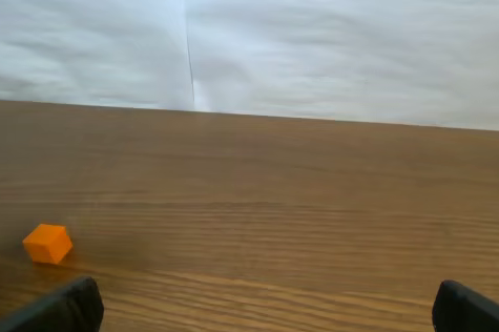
remaining end effector advance to the small orange cube: 17.9 centimeters
lateral gap from the gripper to the small orange cube: left: 20.6 centimeters
